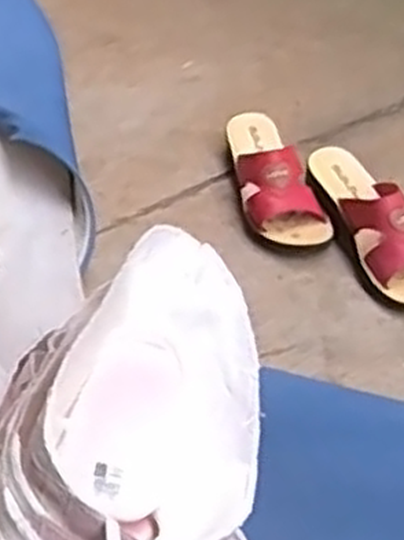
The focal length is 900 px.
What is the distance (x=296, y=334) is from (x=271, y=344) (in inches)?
1.15

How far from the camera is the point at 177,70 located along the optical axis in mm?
1251

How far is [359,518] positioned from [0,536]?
1.152ft

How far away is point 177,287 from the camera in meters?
0.614

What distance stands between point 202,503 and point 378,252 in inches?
18.32

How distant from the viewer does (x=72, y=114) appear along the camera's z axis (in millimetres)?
1189

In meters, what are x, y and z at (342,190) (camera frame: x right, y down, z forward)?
(0.160, -0.092, 1.034)

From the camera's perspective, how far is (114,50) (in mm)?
1292

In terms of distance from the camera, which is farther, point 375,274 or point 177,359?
point 375,274

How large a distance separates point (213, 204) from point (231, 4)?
423 mm

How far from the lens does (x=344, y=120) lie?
1.187 metres

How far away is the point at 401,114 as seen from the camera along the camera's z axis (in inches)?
46.76

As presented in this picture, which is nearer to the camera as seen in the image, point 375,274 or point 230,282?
point 230,282

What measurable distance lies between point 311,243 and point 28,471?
1.901 ft

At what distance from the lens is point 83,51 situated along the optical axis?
1.278 meters

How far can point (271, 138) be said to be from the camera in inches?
43.69

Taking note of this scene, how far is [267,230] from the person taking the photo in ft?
3.356

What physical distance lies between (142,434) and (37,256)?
43.0 centimetres

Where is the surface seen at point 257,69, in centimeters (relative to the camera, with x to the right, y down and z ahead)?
(7.7, -28.1, 125.6)

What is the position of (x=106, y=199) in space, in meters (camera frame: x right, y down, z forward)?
(-0.118, -0.087, 1.102)
